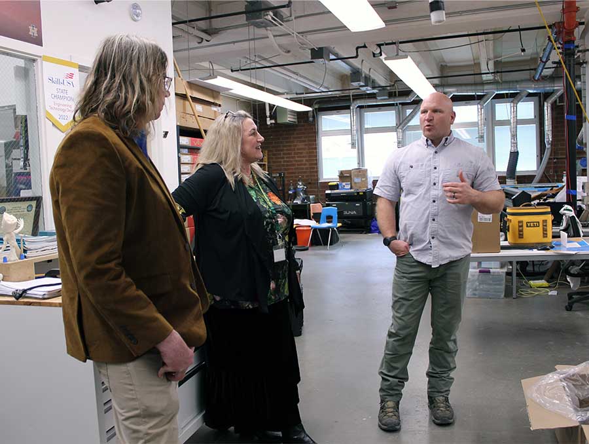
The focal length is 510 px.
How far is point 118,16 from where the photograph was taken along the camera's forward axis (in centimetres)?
370

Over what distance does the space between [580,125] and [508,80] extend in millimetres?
3181

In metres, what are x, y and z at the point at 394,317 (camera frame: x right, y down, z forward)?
(0.49, 0.47, 2.52)

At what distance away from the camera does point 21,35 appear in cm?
292

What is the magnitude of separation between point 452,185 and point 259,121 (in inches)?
433

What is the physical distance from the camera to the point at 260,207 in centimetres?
216

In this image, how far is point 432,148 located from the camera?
248 centimetres

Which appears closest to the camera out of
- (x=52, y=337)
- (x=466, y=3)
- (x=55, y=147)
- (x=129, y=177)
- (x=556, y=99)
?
(x=129, y=177)

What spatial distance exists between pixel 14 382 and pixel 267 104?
1064cm

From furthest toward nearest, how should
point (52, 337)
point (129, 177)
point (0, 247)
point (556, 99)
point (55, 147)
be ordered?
point (556, 99), point (55, 147), point (0, 247), point (52, 337), point (129, 177)

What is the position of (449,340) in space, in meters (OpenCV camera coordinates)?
(0.75, 0.58, 2.50)

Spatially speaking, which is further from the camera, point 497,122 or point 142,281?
point 497,122

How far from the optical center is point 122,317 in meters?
1.10

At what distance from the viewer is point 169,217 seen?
121 cm

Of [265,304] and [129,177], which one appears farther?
[265,304]

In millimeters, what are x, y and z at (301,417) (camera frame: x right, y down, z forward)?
(36, 1013, 2666)

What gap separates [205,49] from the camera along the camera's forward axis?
7375 mm

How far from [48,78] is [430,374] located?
280cm

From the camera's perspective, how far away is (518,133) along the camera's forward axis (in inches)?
464

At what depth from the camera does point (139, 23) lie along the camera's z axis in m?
3.90

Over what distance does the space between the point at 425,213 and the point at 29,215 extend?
2099mm

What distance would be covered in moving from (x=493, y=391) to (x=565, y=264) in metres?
3.22

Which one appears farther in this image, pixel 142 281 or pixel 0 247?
pixel 0 247
